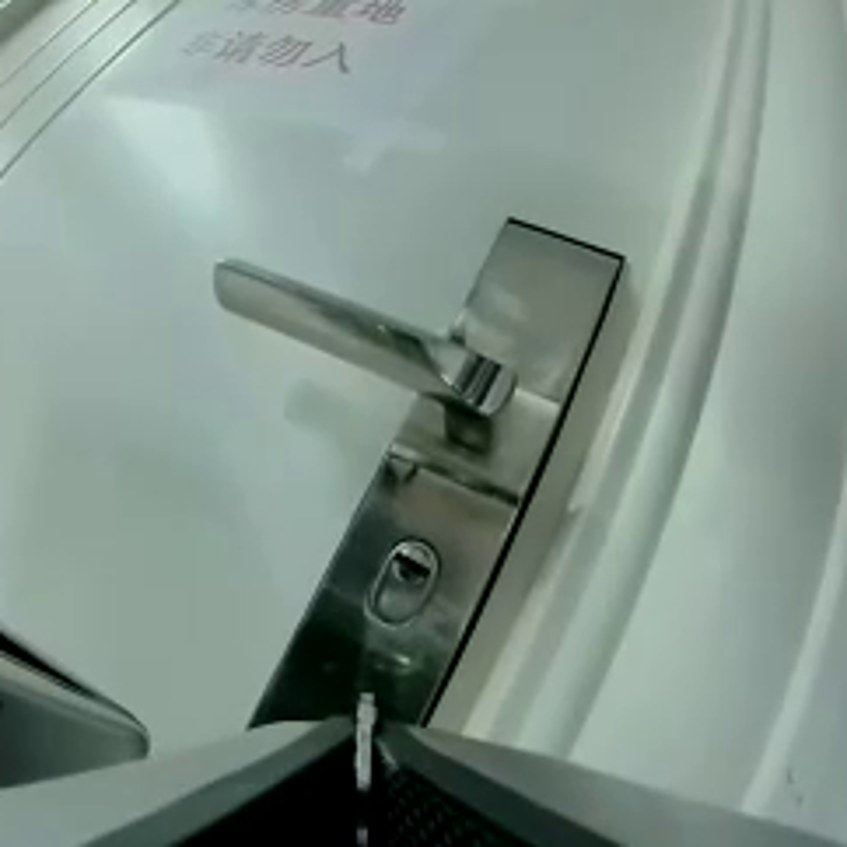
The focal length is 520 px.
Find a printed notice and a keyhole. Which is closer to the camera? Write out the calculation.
Printed notice: at (309, 26), depth ≈ 38.0 cm
Keyhole: at (400, 579), depth ≈ 22.6 cm
Depths: 22.6 < 38.0
Closer to the camera: keyhole
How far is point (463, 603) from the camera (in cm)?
21.8
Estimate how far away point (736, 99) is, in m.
0.265
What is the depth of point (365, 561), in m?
0.231
